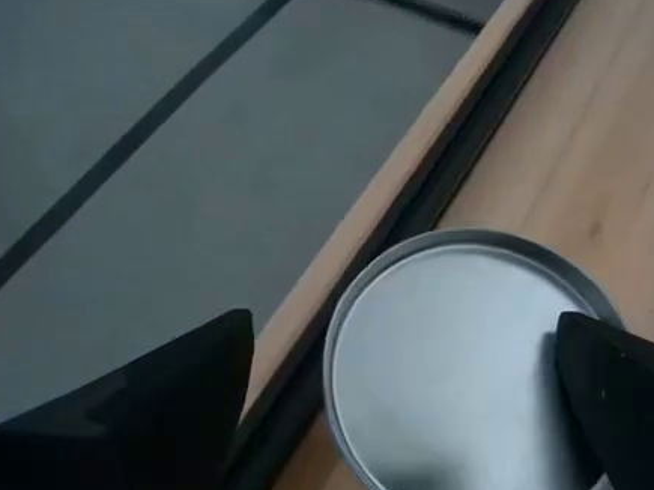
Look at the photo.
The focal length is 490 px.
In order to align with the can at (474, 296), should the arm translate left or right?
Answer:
From the hand's current position, the can at (474, 296) is to the right.
